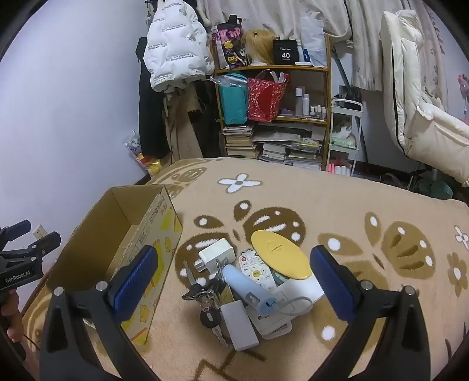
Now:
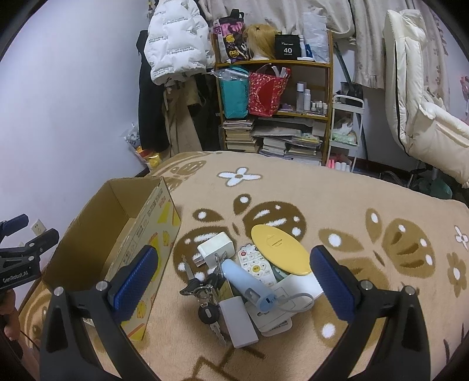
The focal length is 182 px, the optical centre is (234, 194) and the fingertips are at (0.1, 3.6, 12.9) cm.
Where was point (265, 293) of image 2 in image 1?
[265, 297]
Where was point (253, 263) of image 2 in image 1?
[254, 268]
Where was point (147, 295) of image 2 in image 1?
[149, 299]
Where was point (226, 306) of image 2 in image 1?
[227, 310]
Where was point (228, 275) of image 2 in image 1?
[229, 280]
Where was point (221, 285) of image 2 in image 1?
[222, 290]
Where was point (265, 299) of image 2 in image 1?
[265, 303]
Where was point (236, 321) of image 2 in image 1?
[237, 325]
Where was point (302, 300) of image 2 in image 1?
[302, 303]
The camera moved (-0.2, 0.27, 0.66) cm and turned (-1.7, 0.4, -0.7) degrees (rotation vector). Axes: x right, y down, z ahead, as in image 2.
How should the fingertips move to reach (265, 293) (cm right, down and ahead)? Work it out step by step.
Same point in image 1: (265, 297)
Lens distortion: too large to triangulate
Depth ≈ 17.4 cm
Right of the camera ≈ 3.3 cm
Down from the camera ≈ 10.7 cm
Offset = (right, down, depth) - fingertips = (3.3, 10.7, 17.4) - (0.1, 3.6, 12.9) = (3.2, 7.1, 4.5) cm
Between the fingers? no
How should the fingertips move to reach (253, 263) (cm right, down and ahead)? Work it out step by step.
Same point in image 1: (254, 268)
Lens distortion: small
Without the rotation = (254, 268) rotated by (1.7, -0.4, 0.7) degrees = (252, 262)
Shift in x = 252 - 253 = -1 px, too small to triangulate
Depth ≈ 25.8 cm
Right of the camera ≈ 2.9 cm
Down from the camera ≈ 10.4 cm
Offset = (right, down, depth) - fingertips = (2.9, 10.4, 25.8) - (0.1, 3.6, 12.9) = (2.8, 6.8, 12.9) cm
Between the fingers? no
